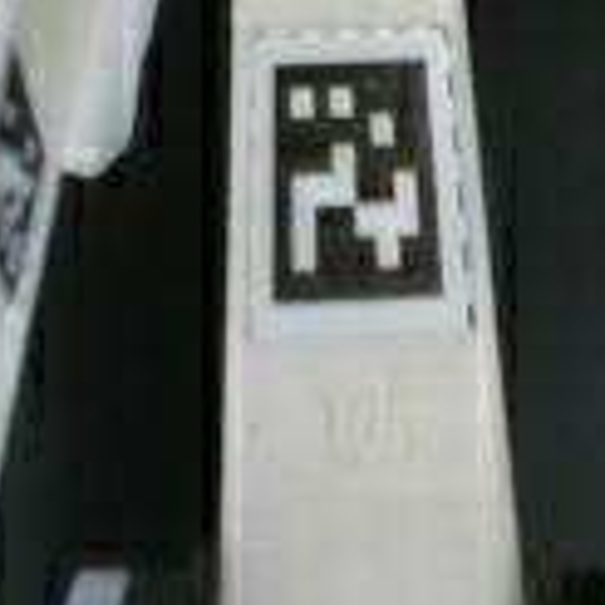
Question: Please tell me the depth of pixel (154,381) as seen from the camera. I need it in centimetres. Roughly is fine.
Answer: 15

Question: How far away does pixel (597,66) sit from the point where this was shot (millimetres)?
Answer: 170

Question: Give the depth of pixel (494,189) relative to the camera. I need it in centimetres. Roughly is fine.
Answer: 16

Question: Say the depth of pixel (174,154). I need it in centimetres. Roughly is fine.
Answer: 16

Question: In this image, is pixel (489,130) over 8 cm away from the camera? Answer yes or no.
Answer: yes

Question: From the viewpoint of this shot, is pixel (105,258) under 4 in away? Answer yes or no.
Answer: no

